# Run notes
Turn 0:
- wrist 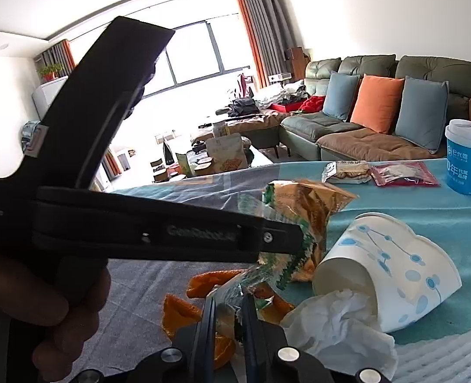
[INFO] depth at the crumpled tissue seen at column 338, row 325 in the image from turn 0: 10.9 cm
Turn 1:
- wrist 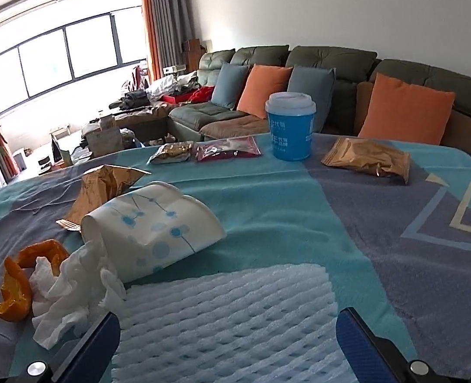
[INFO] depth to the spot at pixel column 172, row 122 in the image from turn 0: 494.8 cm
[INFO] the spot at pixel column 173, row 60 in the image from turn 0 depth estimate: 462.0 cm
